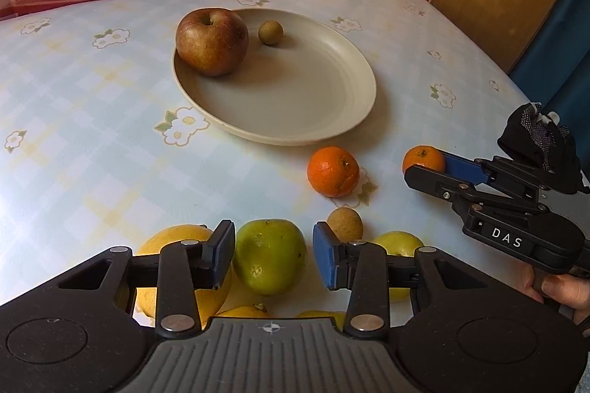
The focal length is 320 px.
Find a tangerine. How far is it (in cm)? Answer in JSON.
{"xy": [332, 168], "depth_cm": 22.8}
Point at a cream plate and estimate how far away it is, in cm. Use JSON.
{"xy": [308, 89], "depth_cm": 31.3}
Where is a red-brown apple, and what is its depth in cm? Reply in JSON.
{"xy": [212, 40], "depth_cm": 25.5}
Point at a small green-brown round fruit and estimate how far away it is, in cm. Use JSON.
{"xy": [270, 30], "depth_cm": 33.1}
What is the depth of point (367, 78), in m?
0.31
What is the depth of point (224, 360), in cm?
5.0
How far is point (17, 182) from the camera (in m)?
0.20
